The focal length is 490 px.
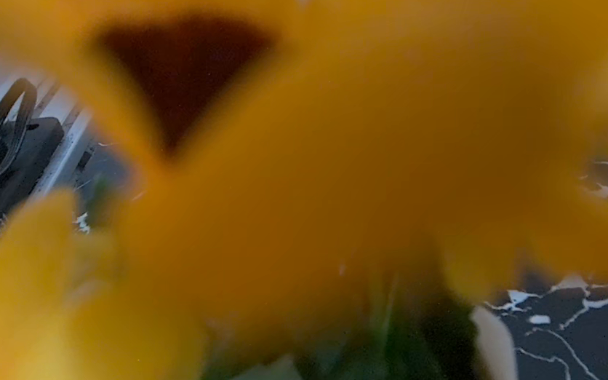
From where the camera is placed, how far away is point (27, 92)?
297 mm

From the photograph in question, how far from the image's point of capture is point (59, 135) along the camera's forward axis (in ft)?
0.90

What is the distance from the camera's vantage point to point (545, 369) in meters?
0.15

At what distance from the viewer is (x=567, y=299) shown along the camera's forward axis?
0.17 m

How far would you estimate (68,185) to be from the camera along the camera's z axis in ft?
0.82
